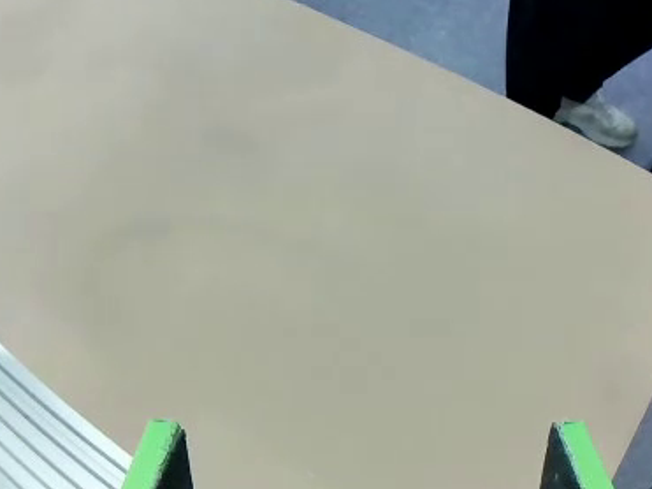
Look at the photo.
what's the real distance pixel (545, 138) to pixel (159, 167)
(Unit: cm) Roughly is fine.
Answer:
That's roughly 48cm.
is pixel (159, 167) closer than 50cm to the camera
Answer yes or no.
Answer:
No
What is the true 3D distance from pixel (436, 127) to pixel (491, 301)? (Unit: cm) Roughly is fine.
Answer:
Just about 23cm.
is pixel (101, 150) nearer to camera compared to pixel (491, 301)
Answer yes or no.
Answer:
No
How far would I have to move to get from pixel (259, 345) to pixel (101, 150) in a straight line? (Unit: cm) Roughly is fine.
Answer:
I'd say 34cm.
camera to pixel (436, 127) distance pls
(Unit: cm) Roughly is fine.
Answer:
76cm or so.
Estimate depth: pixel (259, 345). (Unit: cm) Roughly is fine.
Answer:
68cm or so.
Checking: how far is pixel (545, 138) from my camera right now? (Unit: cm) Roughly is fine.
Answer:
Around 74cm.
